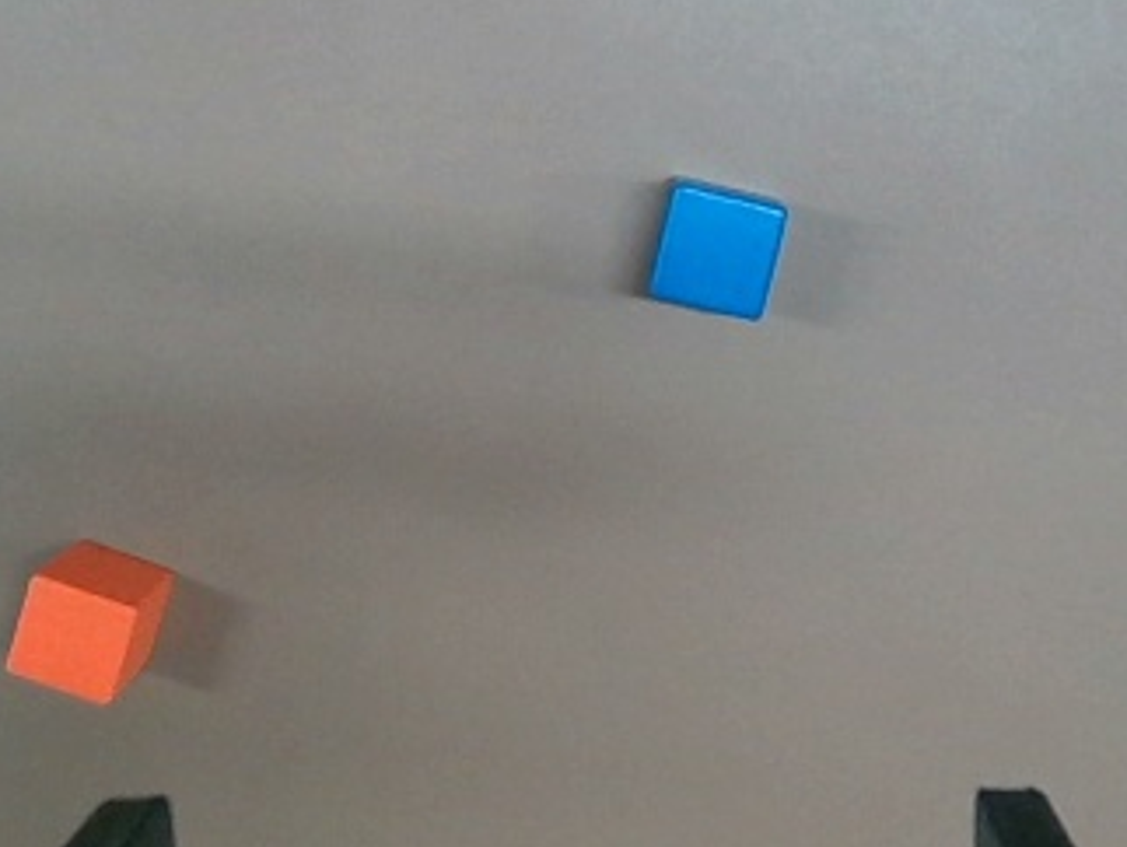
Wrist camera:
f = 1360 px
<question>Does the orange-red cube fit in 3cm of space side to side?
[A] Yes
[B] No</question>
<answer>B</answer>
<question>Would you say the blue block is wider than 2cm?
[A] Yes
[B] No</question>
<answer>A</answer>
